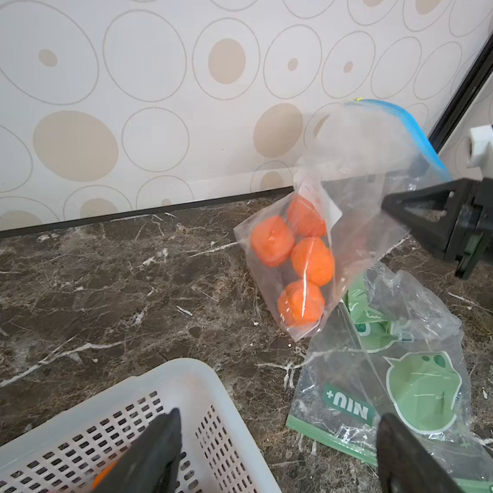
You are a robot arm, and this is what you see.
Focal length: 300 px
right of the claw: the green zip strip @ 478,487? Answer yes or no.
yes
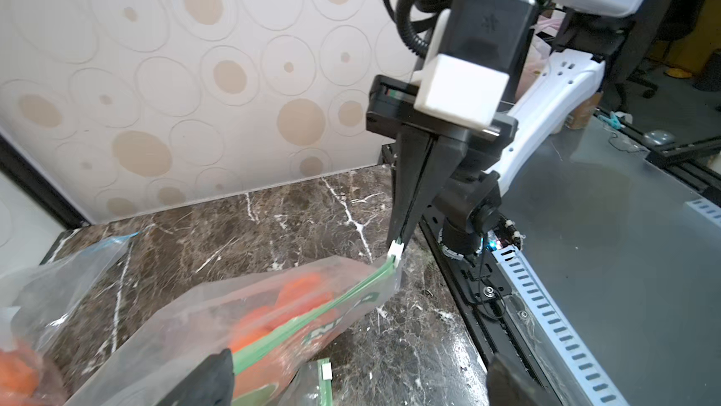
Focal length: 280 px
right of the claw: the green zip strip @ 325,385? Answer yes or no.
no
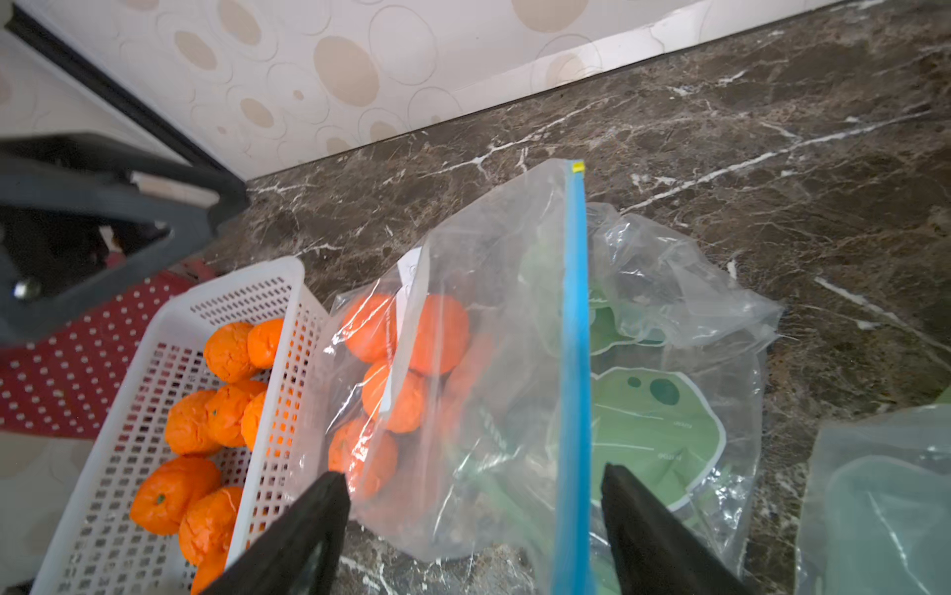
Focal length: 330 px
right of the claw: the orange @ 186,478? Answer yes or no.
no
